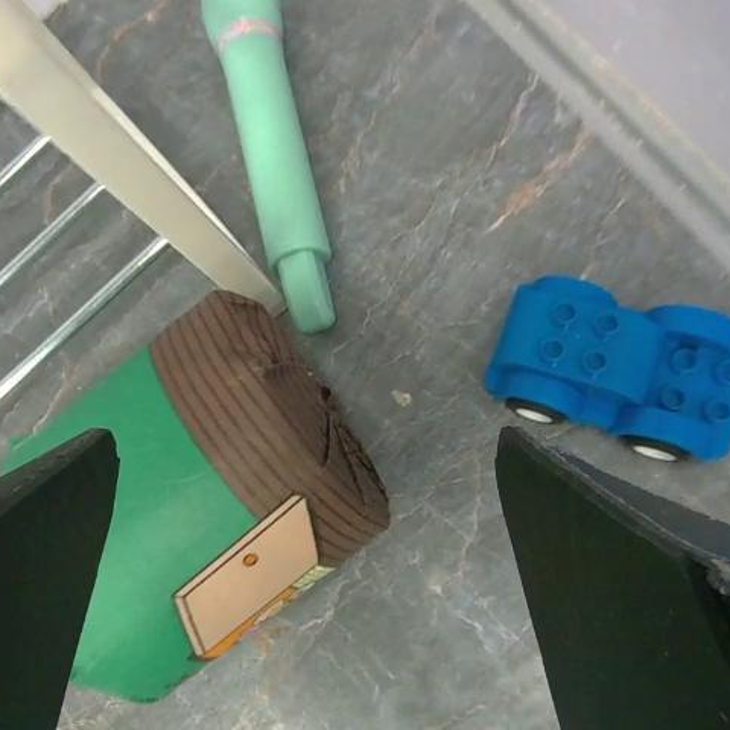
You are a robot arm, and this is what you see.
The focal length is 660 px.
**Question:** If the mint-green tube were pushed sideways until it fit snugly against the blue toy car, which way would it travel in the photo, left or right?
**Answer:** right

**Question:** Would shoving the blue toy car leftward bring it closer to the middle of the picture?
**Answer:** yes

